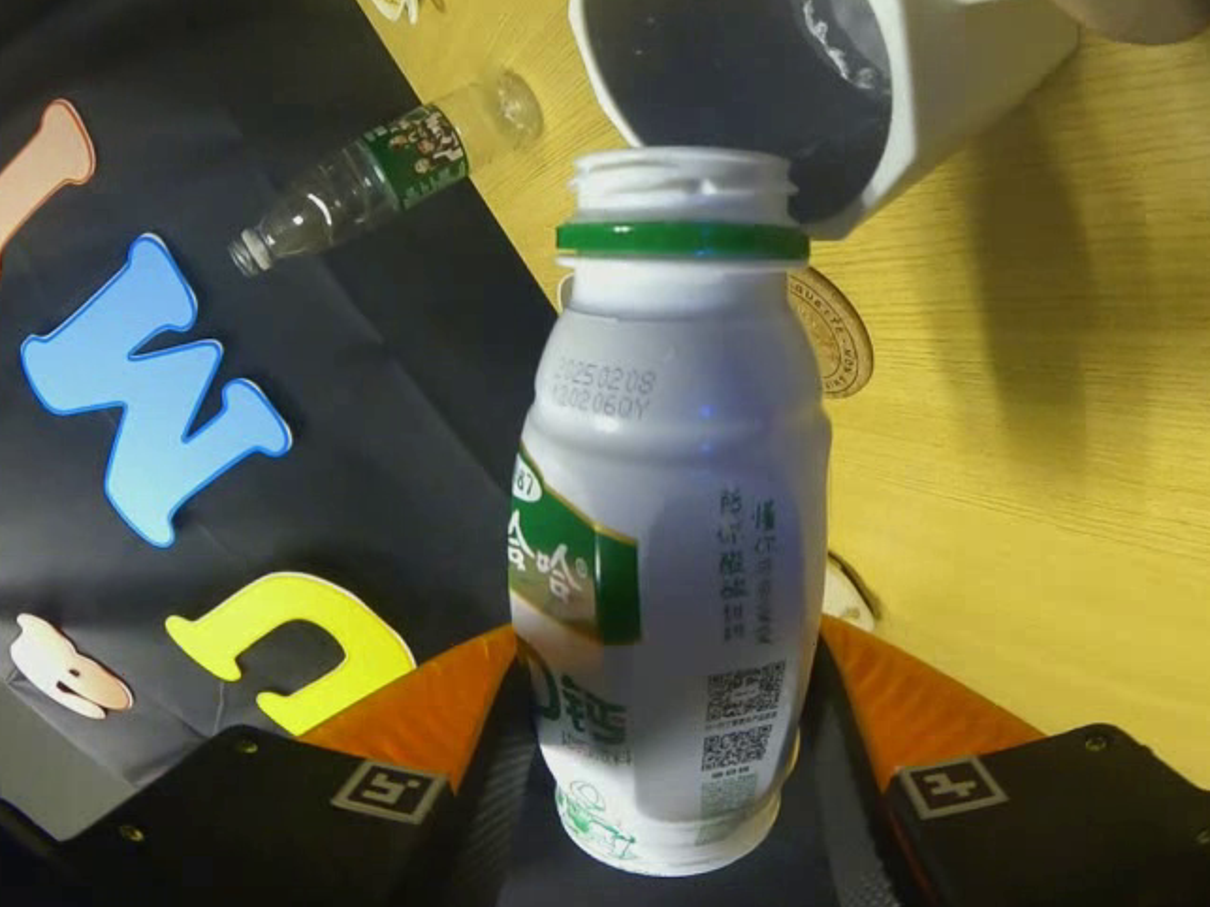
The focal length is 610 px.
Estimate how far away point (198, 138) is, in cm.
53.6
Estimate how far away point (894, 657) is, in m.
0.109
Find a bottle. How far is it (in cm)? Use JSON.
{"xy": [676, 431], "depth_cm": 8.1}
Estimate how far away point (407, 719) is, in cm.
8.3
